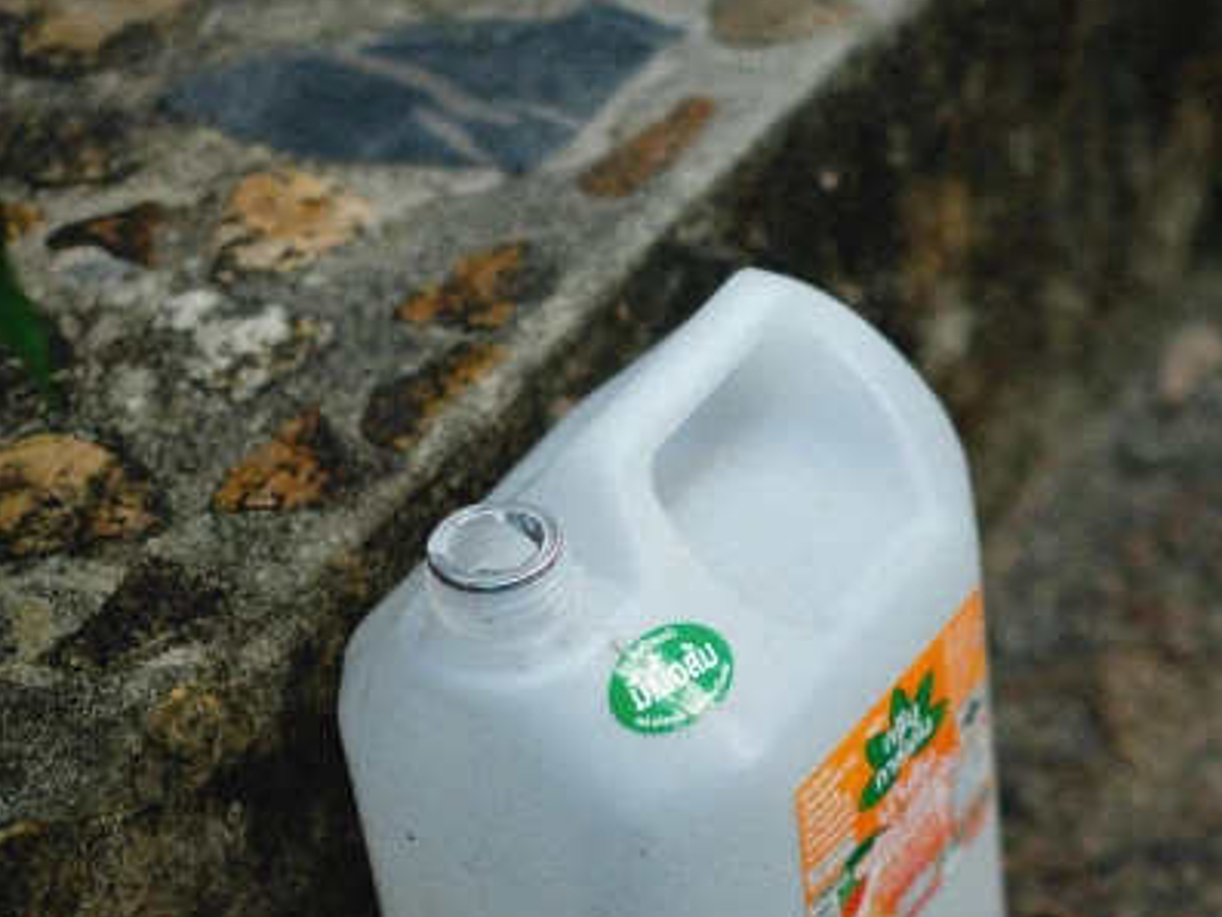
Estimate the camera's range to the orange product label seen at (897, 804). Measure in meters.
0.845 meters.
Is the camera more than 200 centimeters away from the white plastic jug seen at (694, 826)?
no
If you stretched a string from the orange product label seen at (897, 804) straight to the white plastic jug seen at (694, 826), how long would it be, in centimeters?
Close to 8.5 centimeters.
